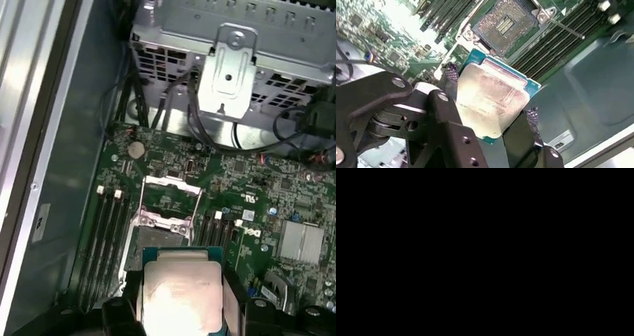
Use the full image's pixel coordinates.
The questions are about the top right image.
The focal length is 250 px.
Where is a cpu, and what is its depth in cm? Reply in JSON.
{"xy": [492, 99], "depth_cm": 14.3}
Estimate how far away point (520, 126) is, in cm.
14.5
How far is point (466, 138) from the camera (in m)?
0.09
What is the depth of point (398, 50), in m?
0.31
